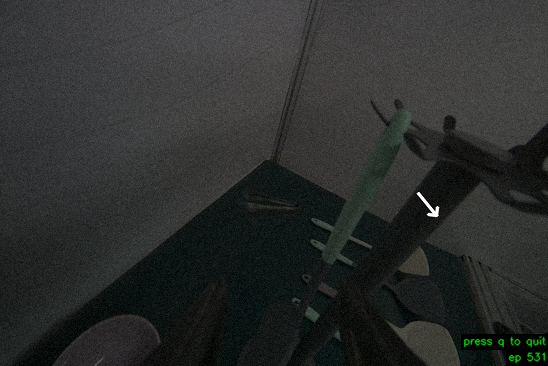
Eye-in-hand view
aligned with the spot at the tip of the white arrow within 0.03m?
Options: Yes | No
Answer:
No
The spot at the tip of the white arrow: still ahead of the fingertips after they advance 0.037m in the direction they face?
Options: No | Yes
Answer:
No
